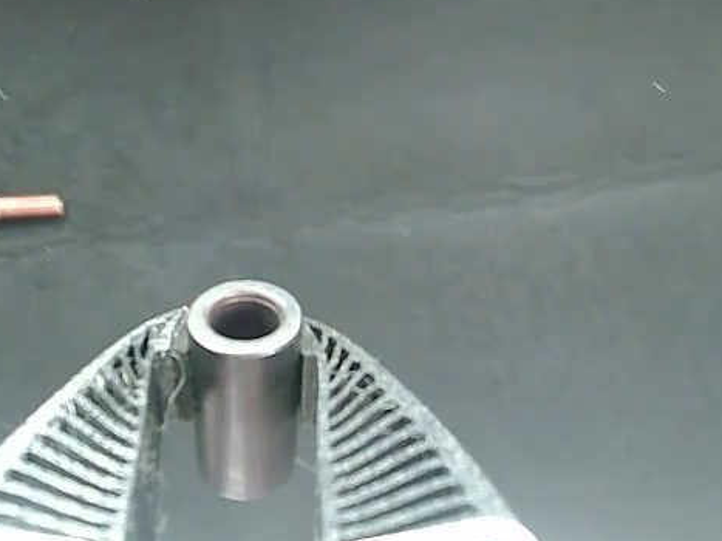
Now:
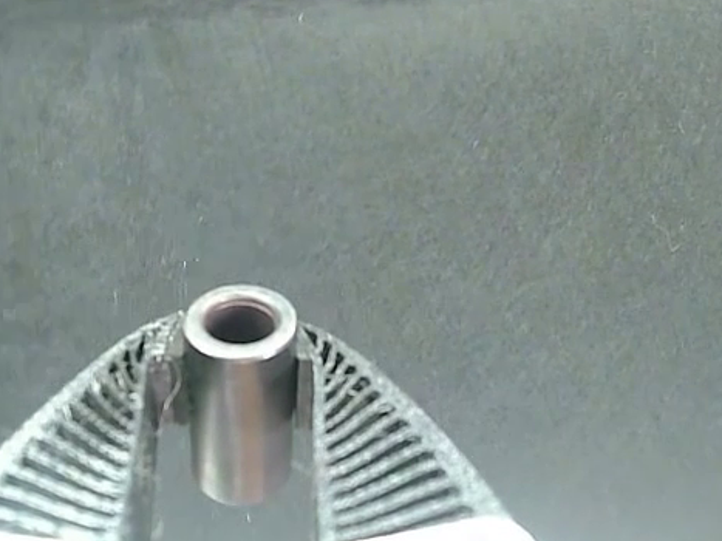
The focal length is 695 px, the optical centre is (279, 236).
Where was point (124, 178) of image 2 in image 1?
hidden
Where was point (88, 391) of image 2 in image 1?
on the gripper
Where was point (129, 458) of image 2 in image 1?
on the gripper
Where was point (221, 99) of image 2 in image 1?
[327, 302]
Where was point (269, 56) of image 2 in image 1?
[370, 262]
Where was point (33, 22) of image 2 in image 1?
[183, 240]
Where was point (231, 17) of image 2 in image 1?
[340, 228]
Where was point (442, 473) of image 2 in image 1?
on the gripper
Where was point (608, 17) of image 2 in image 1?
[704, 214]
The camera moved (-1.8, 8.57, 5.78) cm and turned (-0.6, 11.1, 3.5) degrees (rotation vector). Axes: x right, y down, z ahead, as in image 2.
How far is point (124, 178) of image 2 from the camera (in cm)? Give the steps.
In image 1: hidden, so can't triangulate
Depth by eye ≈ 26.3 cm
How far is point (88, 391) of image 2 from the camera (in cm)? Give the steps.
In image 1: it moves with the camera, so can't triangulate
Depth by eye ≈ 10.9 cm
